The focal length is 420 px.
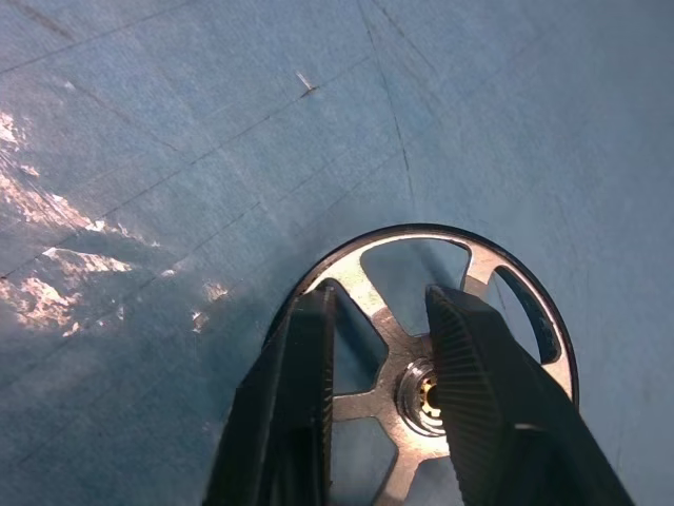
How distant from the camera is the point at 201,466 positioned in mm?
100

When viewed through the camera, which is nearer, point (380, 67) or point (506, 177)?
point (380, 67)

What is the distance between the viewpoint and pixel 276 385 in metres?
0.067

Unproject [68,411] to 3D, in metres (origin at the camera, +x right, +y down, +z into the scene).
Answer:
(-0.057, 0.034, 0.089)

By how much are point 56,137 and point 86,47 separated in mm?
25

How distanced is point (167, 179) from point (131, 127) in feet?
0.052

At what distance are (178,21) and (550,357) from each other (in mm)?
134

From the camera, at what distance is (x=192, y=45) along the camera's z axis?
4.55 inches

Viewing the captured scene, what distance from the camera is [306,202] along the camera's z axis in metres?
0.125

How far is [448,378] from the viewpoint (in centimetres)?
8.1

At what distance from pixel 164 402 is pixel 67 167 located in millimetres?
60

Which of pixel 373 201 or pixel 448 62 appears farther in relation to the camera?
pixel 448 62

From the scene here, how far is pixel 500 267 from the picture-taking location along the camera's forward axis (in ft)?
0.342

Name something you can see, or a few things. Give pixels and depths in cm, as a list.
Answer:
- spoked rotor (480,266): 10.1 cm

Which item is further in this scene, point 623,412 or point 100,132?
point 623,412

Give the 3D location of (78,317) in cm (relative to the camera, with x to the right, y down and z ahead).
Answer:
(-5.7, 1.4, 9.2)

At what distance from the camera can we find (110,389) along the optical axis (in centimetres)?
9.3

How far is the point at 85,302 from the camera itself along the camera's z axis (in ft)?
0.307
